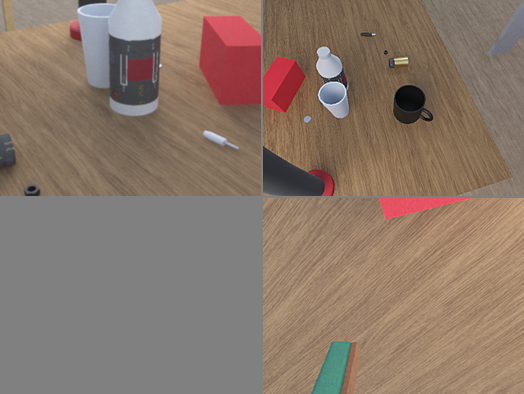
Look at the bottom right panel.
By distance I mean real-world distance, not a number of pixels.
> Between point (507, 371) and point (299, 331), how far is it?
Roughly 0.349m
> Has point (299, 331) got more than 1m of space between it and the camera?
Nope
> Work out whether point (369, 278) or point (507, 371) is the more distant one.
Point (507, 371)
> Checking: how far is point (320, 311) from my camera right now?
Roughly 0.513m
